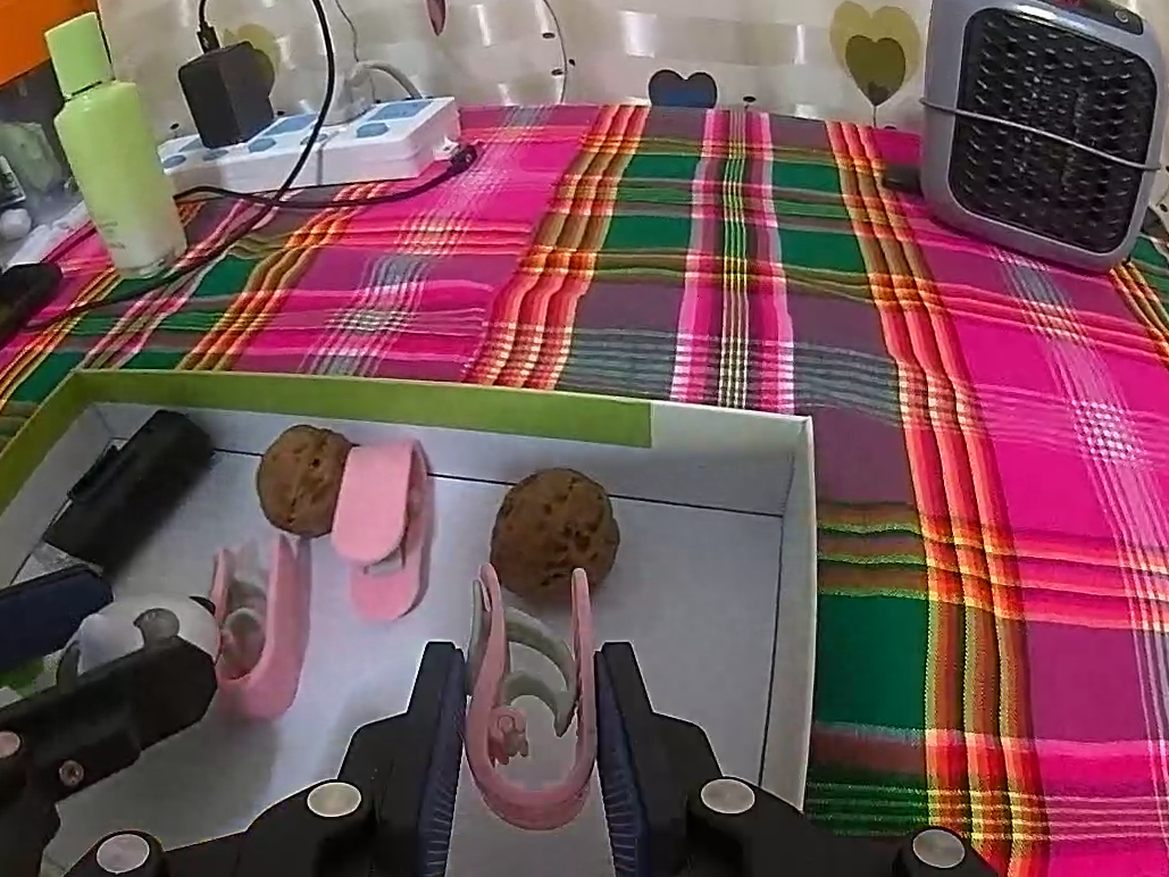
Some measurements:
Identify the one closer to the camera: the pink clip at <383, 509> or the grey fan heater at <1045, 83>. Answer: The pink clip
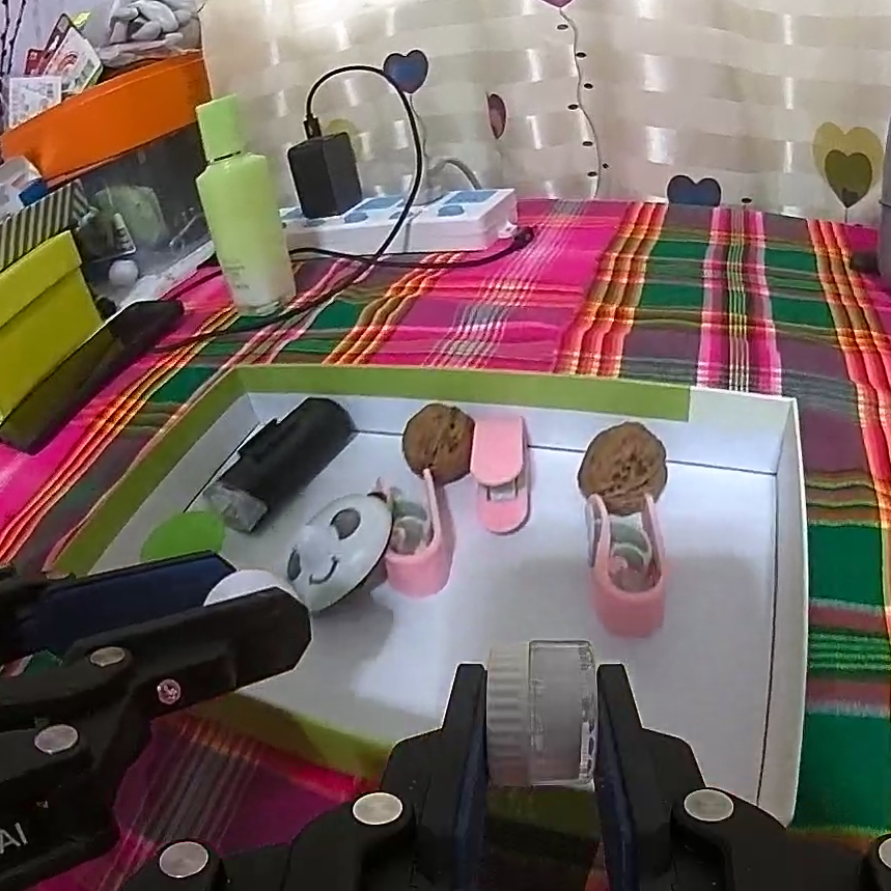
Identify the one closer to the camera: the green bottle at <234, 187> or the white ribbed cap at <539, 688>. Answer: The white ribbed cap
